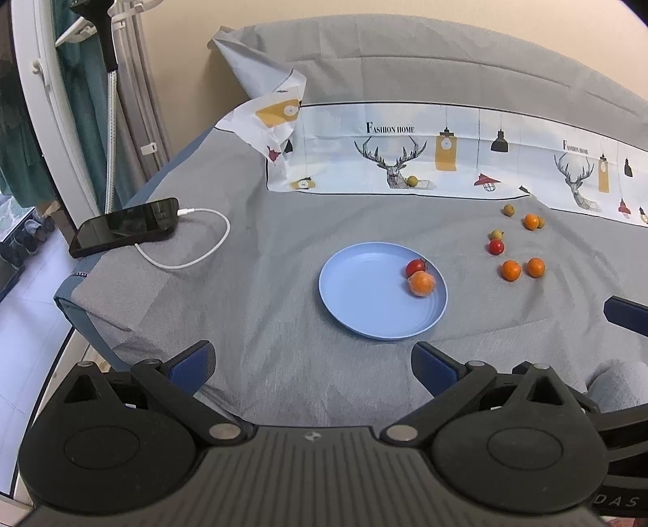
Input: After a quarter turn to the left, which edge would the orange fruit located at (511,269) be closer to, the top or bottom?
Output: top
Input: Sorting the image centre and the orange fruit located at (511,269) by x descending, which comes first, the object or the centre?
Output: the object
